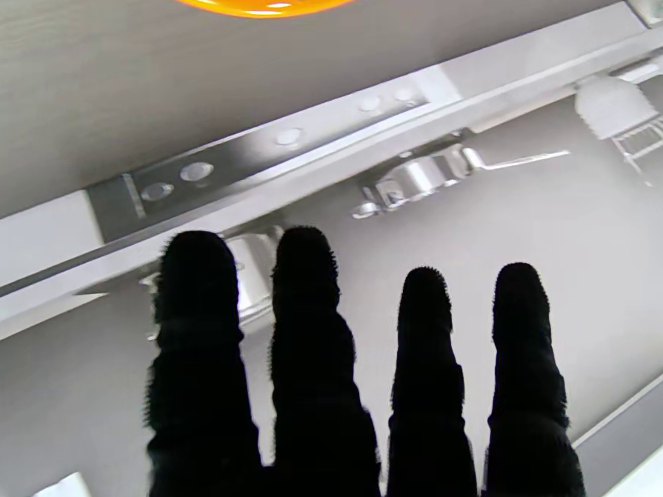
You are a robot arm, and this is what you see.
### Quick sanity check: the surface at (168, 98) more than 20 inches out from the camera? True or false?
False.

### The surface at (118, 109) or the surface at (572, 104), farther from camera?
surface at (572, 104)

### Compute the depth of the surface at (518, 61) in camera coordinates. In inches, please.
19.2

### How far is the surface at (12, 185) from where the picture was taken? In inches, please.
15.0

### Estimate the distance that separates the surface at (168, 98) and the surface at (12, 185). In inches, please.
5.9

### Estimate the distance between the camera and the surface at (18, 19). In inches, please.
9.2

